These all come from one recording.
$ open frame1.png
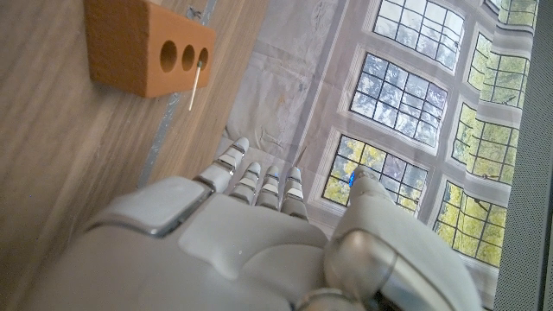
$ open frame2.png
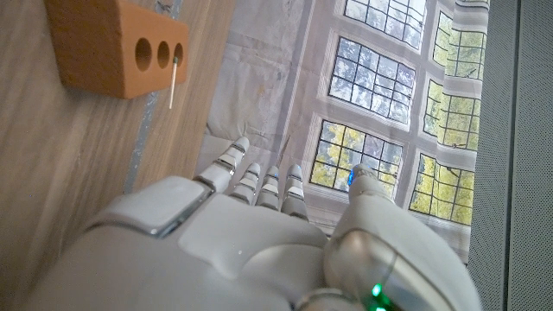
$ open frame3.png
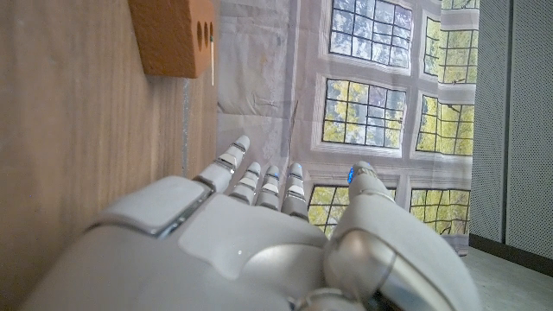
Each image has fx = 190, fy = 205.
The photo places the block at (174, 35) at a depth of 139 millimeters.
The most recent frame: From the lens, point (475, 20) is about 655 millimeters away.
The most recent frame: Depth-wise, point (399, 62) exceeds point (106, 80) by 479 millimeters.
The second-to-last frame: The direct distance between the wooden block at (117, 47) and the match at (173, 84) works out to 68 millimeters.
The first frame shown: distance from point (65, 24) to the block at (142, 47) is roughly 37 millimeters
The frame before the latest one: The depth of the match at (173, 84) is 185 millimeters.
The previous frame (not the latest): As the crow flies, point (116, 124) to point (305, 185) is 405 millimeters.
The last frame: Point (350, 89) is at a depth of 552 millimeters.
